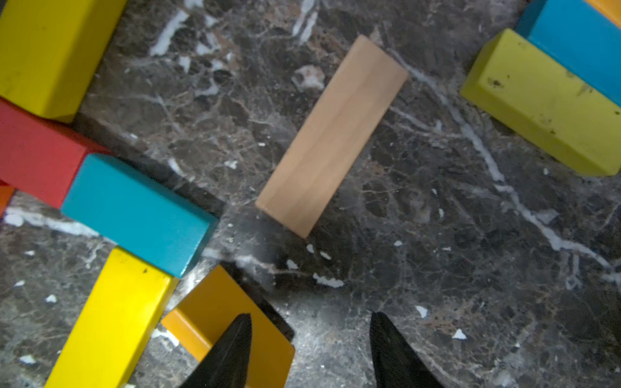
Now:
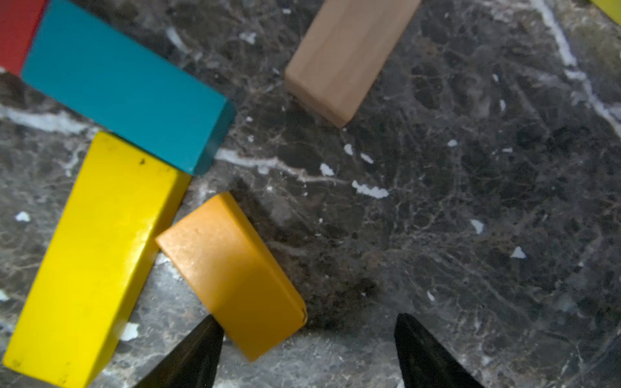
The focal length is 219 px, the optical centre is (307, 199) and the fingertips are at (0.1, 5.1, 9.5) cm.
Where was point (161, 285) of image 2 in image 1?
[155, 354]
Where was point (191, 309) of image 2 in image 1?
[178, 374]
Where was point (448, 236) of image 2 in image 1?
[396, 319]
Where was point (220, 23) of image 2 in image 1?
[209, 154]
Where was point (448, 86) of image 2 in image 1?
[394, 198]
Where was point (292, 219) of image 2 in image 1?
[263, 304]
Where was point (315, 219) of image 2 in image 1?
[281, 304]
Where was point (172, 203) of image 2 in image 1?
[165, 300]
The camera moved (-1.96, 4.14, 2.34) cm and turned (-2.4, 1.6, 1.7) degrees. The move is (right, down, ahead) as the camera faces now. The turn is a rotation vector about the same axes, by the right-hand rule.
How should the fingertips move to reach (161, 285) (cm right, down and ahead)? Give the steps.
Same point in image 1: (155, 354)
Lens distortion: small, but non-square pixels can throw off triangulation
Estimated depth ≈ 9.7 cm
Right of the camera ≈ -6.5 cm
Down from the camera ≈ 3.6 cm
Offset = (right, down, depth) − fingertips = (-6.5, 3.6, 9.7) − (0.1, 5.1, 9.5) = (-6.6, -1.5, 0.2) cm
Would closing now pinch that exact spot? no
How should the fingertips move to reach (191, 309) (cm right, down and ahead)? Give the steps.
Same point in image 1: (178, 374)
Lens distortion: small, but non-square pixels can throw off triangulation
Estimated depth ≈ 10.0 cm
Right of the camera ≈ -5.3 cm
Down from the camera ≈ 4.7 cm
Offset = (right, down, depth) − fingertips = (-5.3, 4.7, 10.0) − (0.1, 5.1, 9.5) = (-5.4, -0.4, 0.5) cm
Would closing now pinch that exact spot? no
